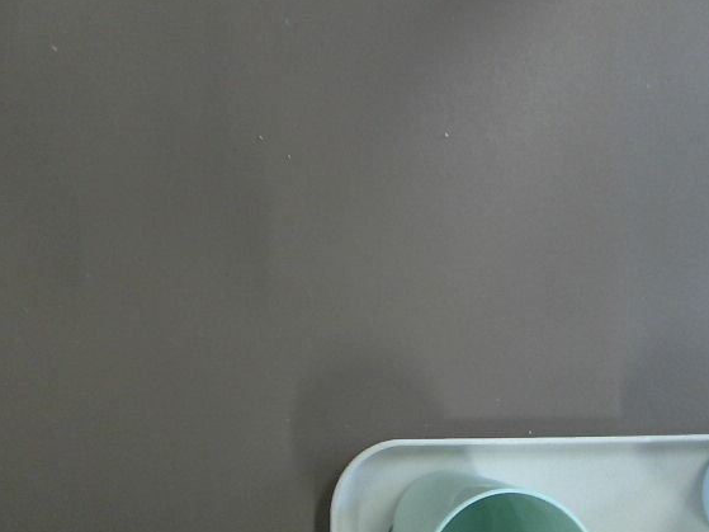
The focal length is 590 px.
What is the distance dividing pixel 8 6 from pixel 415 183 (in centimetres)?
22.3

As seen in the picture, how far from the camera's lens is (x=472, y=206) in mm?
320

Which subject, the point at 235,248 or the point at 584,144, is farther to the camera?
the point at 584,144

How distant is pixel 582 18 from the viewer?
0.341 metres

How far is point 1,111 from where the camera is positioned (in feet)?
0.948

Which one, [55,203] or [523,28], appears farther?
[523,28]

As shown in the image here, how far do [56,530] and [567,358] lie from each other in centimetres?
26.6

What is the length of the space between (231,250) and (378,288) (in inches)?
3.06

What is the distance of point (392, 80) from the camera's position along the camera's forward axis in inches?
12.61

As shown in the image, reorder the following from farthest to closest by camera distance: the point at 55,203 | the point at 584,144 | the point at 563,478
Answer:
the point at 584,144 → the point at 563,478 → the point at 55,203

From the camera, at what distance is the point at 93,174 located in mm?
292

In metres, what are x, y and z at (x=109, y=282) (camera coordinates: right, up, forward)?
(-0.119, -0.008, 0.288)

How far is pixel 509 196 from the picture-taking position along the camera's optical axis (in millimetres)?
324

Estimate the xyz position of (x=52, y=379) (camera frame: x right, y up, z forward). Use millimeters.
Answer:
(-142, -53, 280)

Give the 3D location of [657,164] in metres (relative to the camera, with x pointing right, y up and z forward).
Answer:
(0.176, 0.059, 0.339)

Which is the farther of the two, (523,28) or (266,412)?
(523,28)

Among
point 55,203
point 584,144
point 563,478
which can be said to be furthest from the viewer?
point 584,144

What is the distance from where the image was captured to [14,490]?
273 millimetres

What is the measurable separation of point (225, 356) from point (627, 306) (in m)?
0.220

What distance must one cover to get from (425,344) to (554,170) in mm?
123

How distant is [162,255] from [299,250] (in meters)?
0.067

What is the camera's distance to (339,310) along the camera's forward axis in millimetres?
303

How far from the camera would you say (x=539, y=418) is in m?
0.313
